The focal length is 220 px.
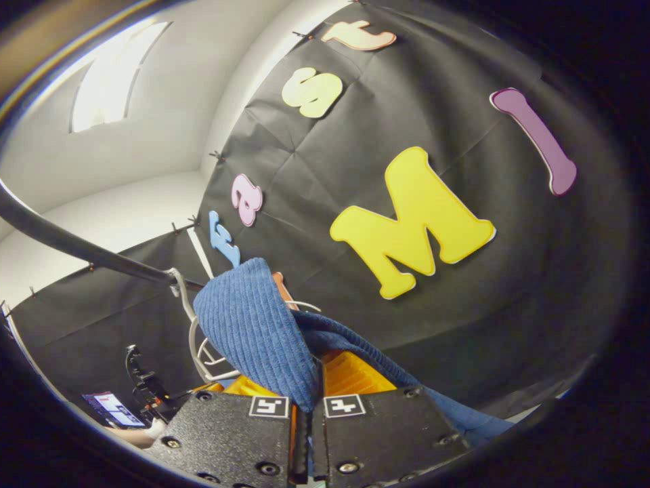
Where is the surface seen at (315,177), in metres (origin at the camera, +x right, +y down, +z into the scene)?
(-0.025, -0.233, 0.640)

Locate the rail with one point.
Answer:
[75, 247]

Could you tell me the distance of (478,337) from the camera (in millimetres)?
419

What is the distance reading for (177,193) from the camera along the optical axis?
2.002 metres

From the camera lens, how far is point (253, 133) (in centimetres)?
78.8

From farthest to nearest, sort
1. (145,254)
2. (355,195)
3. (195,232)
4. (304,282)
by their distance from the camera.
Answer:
(195,232) > (145,254) > (304,282) > (355,195)

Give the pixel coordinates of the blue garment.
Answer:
(251,324)

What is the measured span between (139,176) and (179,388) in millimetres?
2479

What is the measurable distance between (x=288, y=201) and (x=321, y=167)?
19.0cm

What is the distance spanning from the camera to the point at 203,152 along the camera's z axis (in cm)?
204.8

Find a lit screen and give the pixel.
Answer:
(112, 411)

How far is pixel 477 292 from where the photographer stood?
0.412 m

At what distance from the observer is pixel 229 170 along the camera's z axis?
0.935 metres

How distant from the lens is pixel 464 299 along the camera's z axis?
1.424 ft

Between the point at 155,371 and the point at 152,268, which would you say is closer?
the point at 152,268

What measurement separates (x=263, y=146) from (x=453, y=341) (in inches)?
39.45

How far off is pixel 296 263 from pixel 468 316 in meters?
0.581

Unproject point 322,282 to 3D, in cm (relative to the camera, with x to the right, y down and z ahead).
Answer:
(-0.7, 14.4, 69.8)

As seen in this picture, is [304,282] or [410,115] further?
[304,282]

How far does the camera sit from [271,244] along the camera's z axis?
834 millimetres
